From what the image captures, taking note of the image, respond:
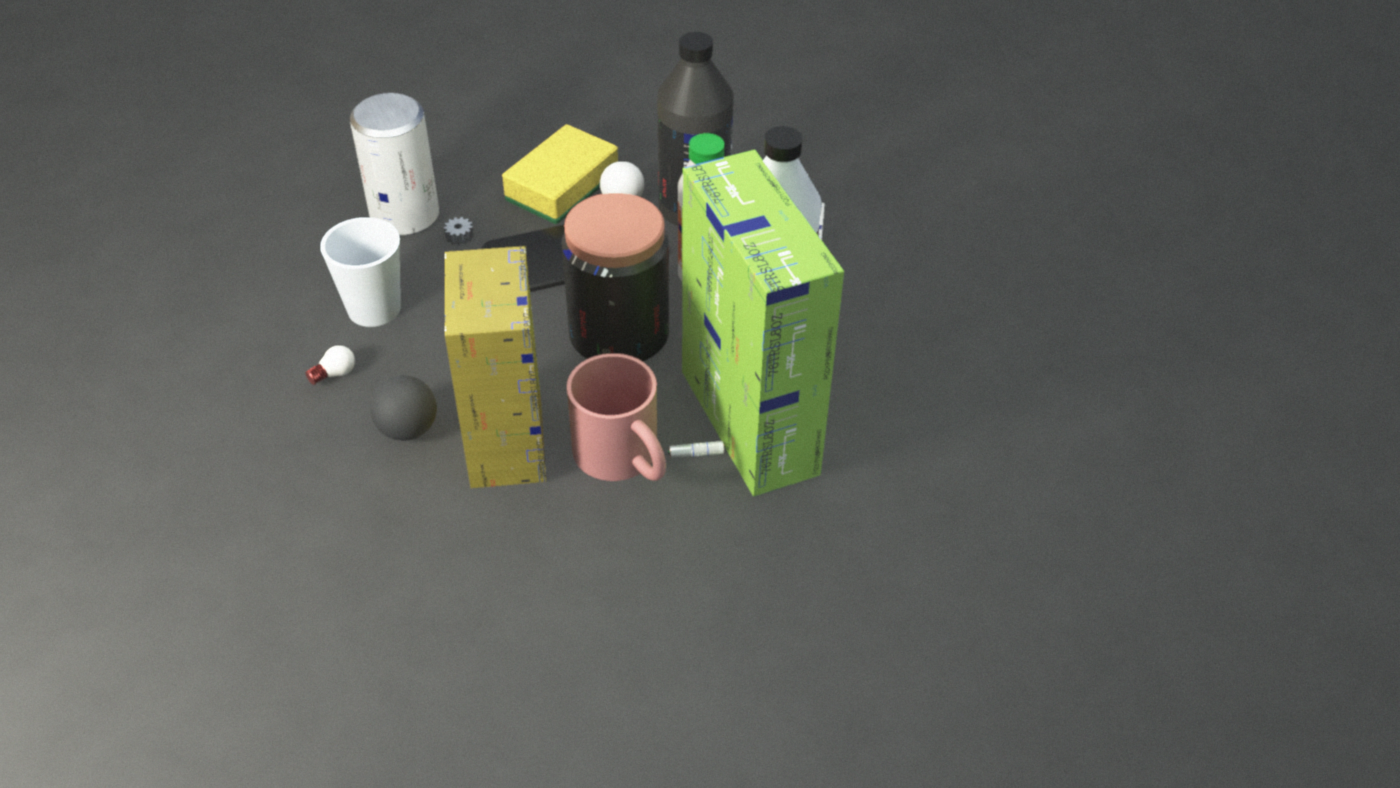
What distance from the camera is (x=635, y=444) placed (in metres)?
1.108

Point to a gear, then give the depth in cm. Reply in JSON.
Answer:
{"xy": [458, 231], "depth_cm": 132.3}

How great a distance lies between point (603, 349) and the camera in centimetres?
119.9

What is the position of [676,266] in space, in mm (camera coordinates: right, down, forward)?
(-22, -120, 1312)

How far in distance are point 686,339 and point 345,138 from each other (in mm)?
493

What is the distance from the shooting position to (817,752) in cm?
96.7

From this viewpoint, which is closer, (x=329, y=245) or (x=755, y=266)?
(x=755, y=266)

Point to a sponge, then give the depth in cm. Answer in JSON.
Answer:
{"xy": [559, 173], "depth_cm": 135.3}

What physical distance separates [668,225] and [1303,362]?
1.938ft

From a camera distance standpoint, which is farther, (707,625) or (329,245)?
(329,245)

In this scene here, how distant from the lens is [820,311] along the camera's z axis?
3.270 feet

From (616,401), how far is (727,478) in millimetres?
114

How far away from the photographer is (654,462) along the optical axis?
3.547 feet

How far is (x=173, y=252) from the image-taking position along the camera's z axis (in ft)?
4.320

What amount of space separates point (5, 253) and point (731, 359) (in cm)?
72.4

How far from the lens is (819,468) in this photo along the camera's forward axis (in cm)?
113.1

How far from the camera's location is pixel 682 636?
1.031m

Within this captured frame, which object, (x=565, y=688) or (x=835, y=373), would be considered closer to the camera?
(x=565, y=688)

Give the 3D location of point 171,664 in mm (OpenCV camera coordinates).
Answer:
(-381, 195, 1009)
